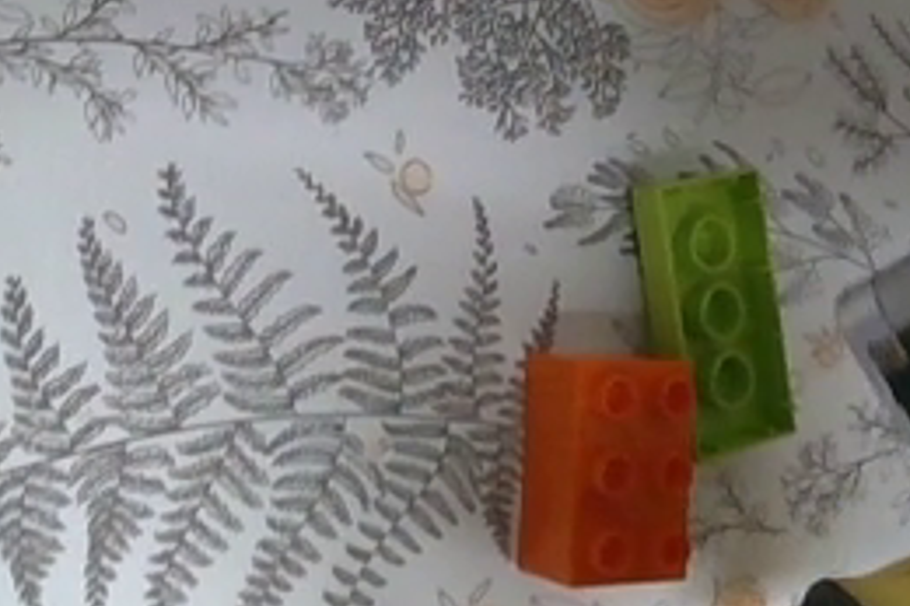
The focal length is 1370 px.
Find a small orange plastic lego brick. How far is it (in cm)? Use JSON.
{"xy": [603, 422], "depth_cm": 28.7}
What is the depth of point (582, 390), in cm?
28.7
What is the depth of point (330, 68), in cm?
28.6
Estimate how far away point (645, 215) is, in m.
0.313
